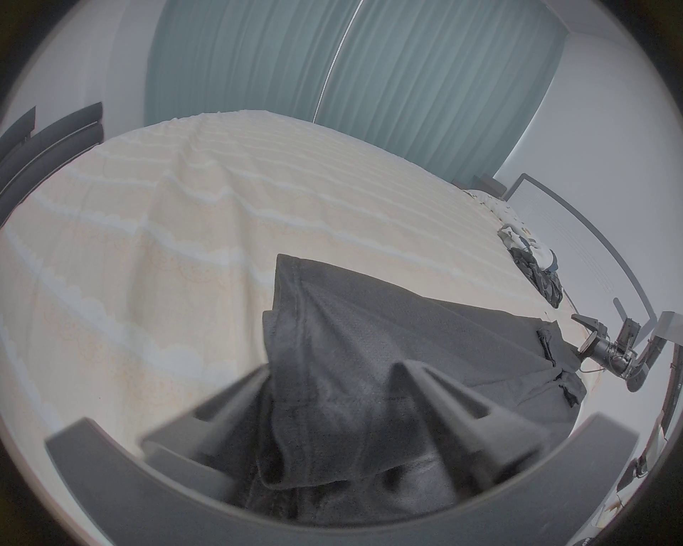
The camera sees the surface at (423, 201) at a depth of 0.427 m.
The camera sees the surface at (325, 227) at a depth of 0.189 m.
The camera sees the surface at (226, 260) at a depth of 0.118 m.
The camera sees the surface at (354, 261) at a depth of 0.170 m.
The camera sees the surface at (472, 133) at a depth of 1.114 m.
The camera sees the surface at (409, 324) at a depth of 0.147 m.
